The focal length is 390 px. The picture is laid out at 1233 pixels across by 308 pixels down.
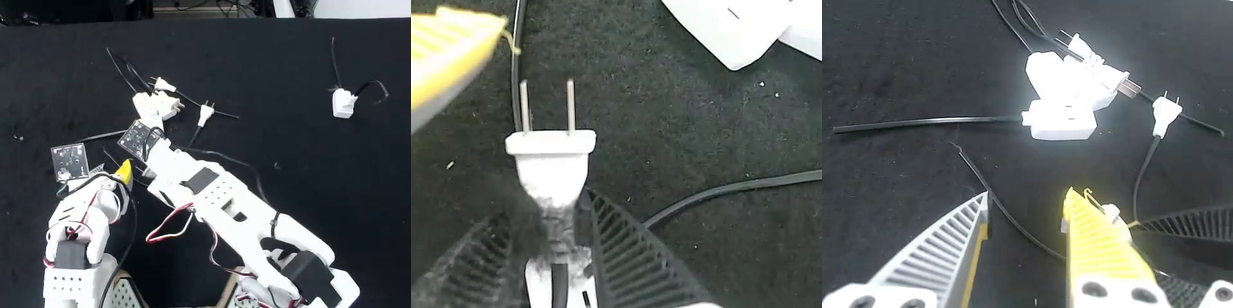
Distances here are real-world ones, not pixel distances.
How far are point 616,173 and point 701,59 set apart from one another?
0.063 metres

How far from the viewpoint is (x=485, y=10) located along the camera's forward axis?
15.9cm

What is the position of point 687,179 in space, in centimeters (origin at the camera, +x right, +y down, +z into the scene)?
(3.1, 1.1, 17.4)

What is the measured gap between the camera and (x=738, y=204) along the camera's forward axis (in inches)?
7.03

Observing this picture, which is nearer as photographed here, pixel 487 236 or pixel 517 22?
pixel 487 236

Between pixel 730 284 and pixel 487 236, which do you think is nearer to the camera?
pixel 487 236

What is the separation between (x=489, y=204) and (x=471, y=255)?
0.066 metres

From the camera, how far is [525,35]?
0.532 feet

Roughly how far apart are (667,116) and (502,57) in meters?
0.075

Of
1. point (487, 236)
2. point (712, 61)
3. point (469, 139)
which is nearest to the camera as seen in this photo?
point (487, 236)

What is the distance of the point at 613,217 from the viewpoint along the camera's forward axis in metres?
0.112

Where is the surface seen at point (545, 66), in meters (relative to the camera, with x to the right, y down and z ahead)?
(-0.030, -0.037, 0.164)

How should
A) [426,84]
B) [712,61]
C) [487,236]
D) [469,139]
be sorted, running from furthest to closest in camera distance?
[712,61] > [469,139] > [487,236] > [426,84]

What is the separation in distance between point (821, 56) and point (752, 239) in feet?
0.287

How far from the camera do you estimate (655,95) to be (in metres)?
0.172

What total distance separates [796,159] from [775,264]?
1.89 inches

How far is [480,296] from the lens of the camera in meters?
0.086

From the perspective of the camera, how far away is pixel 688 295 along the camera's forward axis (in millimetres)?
86

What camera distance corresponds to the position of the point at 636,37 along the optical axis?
17.1 centimetres

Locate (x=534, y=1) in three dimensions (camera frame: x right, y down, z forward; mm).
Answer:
(-35, -65, 163)

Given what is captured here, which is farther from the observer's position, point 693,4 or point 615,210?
point 693,4

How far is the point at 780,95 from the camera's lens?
7.21 inches

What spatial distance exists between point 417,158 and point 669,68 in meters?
0.113
